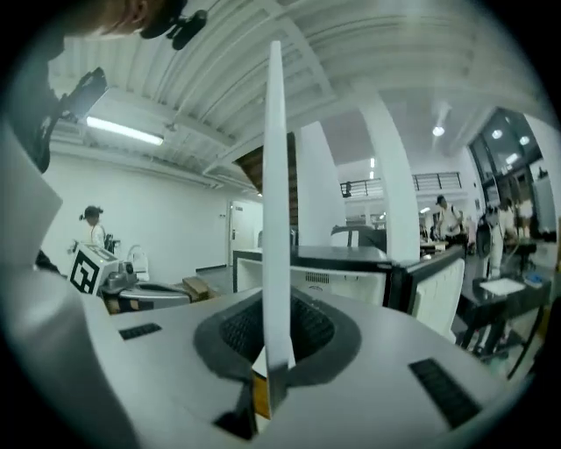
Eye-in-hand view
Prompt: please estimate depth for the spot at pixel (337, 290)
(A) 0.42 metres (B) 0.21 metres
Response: A

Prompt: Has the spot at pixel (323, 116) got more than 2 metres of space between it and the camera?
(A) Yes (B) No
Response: B

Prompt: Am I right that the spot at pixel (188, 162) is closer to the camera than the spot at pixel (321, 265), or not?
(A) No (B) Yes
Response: A

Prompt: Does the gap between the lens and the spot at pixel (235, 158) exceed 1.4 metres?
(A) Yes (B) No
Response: A

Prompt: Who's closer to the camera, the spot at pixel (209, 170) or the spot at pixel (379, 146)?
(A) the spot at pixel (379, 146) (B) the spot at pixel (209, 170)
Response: A

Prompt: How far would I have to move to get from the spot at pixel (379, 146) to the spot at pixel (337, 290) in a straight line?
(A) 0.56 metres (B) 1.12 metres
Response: B

